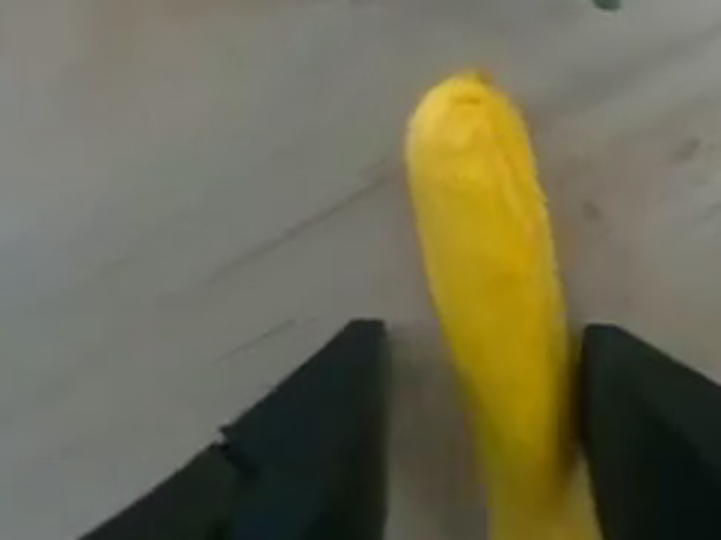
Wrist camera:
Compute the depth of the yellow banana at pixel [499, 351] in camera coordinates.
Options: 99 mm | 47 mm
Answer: 99 mm
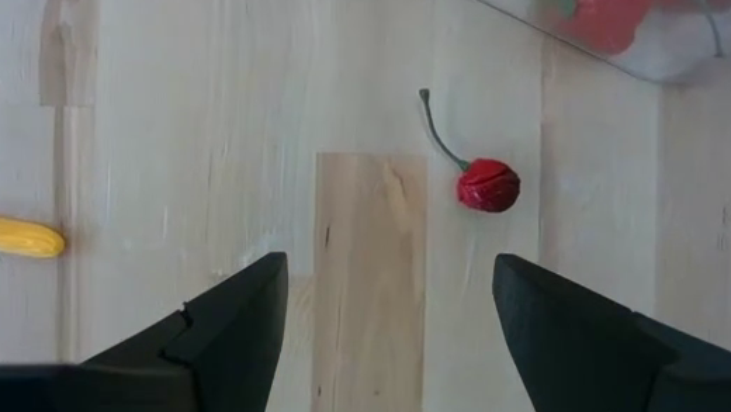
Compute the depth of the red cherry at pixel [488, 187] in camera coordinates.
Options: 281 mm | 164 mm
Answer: 164 mm
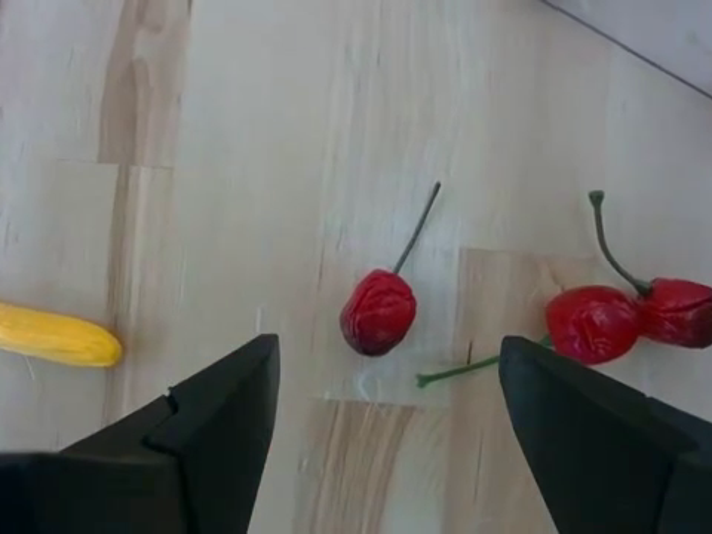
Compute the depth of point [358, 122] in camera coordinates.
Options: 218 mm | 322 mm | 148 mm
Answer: 148 mm
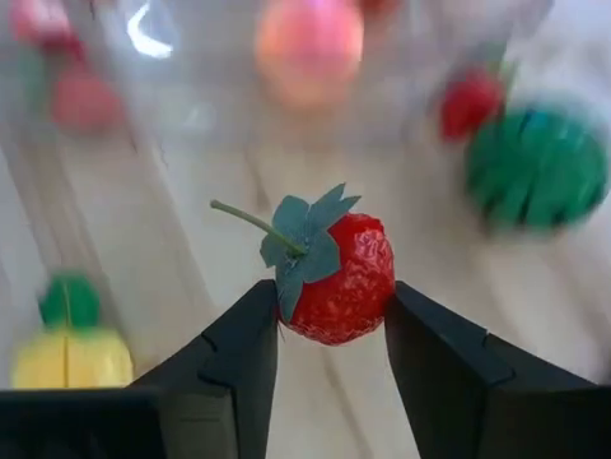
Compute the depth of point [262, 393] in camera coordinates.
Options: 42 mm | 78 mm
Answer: 78 mm
